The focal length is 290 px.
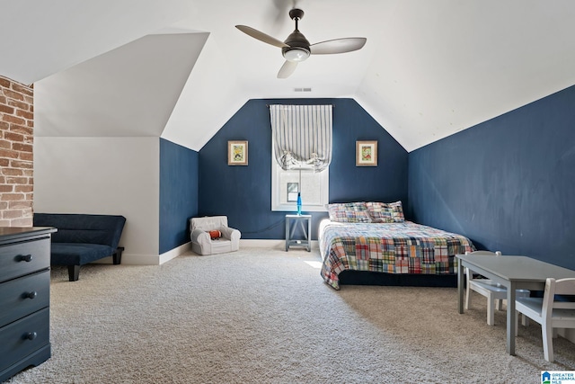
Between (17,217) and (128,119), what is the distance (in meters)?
2.04

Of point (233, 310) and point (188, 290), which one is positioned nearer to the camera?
point (233, 310)

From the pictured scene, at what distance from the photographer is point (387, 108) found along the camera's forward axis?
4.63 metres

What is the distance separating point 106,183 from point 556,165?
506 centimetres

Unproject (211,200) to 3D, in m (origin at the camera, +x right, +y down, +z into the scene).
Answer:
(-1.46, 0.16, 5.61)

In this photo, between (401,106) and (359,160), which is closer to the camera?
(401,106)

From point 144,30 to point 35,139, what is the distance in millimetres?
3009

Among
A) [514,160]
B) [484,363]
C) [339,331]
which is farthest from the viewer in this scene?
[514,160]

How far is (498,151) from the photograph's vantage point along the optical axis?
117 inches

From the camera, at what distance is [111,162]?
419cm

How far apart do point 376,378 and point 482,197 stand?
246cm

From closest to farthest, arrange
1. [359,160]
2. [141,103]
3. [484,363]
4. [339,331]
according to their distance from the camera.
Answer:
[484,363]
[339,331]
[141,103]
[359,160]

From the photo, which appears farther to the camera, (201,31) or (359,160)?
(359,160)

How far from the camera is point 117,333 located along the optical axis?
85.3 inches

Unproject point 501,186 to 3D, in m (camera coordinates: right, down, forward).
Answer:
(2.13, -0.05, 2.90)

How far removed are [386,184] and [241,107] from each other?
3.09m

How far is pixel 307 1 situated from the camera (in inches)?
103

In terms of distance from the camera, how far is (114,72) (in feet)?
11.1

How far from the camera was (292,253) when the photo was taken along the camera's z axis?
16.5 ft

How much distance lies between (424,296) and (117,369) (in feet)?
9.01

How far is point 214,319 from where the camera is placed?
2.40 meters

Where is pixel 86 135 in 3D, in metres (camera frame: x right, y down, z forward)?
(-2.86, -0.81, 4.16)

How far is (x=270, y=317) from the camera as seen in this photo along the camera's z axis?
2453 mm
